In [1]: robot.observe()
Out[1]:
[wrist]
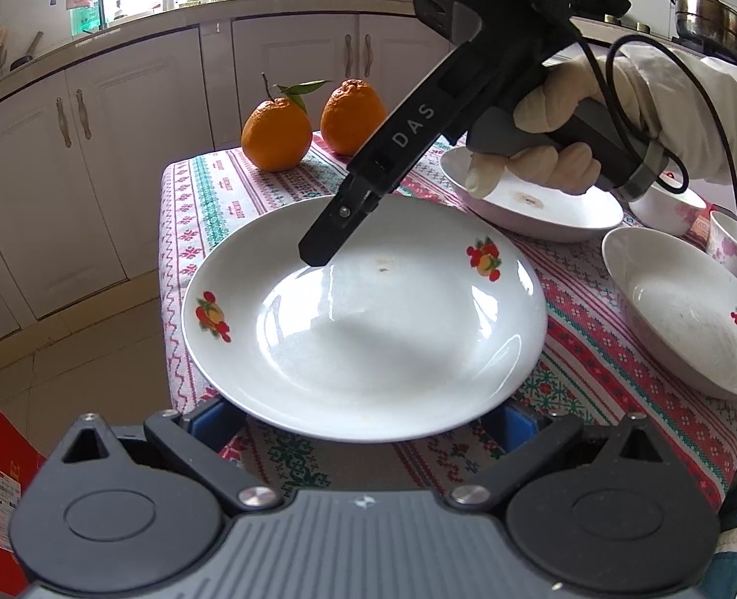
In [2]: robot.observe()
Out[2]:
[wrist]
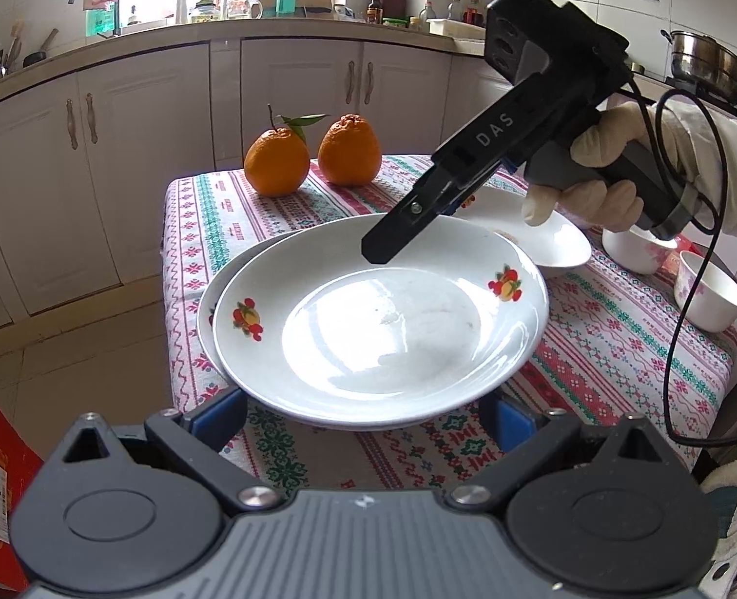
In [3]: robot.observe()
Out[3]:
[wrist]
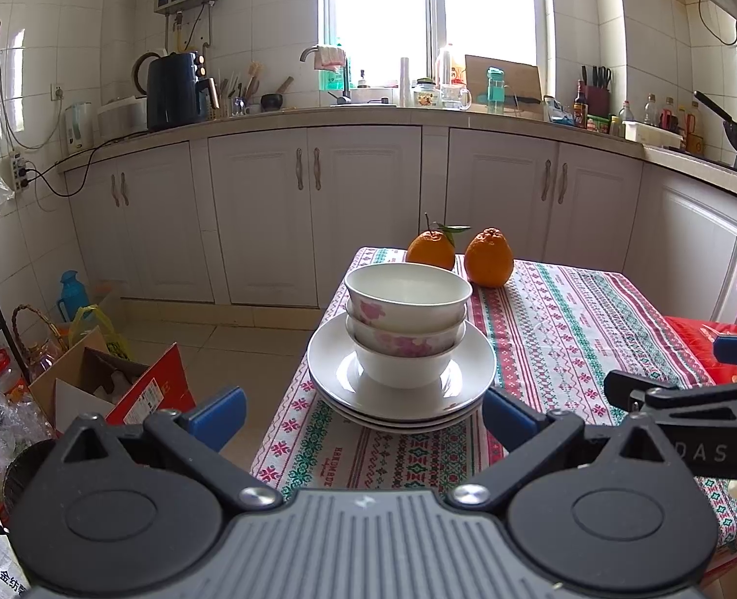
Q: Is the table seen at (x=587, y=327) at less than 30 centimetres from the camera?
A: nope
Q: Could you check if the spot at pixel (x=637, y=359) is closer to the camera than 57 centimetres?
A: yep
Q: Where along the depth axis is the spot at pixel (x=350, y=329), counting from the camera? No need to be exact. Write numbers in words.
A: thirty-one centimetres
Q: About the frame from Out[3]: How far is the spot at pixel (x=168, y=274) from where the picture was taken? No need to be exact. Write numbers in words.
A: one hundred forty centimetres
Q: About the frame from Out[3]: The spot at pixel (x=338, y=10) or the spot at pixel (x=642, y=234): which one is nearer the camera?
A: the spot at pixel (x=642, y=234)
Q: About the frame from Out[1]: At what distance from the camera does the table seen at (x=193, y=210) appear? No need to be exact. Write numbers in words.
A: thirty centimetres
